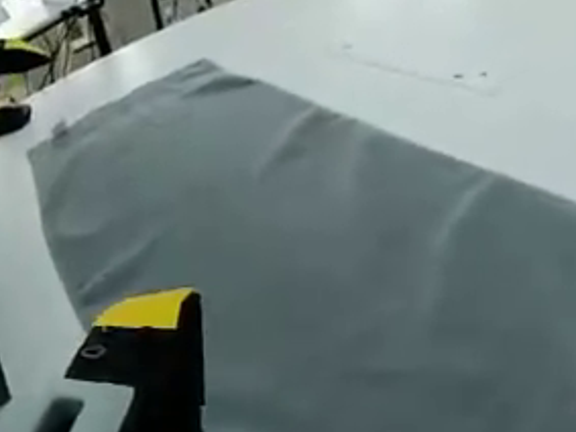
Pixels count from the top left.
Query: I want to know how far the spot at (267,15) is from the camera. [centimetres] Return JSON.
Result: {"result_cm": 81.6}
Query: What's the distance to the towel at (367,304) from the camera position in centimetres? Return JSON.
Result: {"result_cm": 28.9}
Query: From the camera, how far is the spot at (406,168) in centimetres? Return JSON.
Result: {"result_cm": 38.1}
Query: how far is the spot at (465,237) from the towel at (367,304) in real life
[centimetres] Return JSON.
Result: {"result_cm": 9.2}
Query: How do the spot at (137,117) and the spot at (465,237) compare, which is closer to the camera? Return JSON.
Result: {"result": "spot at (465,237)"}
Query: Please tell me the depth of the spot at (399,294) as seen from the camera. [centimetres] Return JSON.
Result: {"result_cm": 28.8}
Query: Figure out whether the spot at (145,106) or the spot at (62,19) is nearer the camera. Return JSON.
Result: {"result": "spot at (145,106)"}
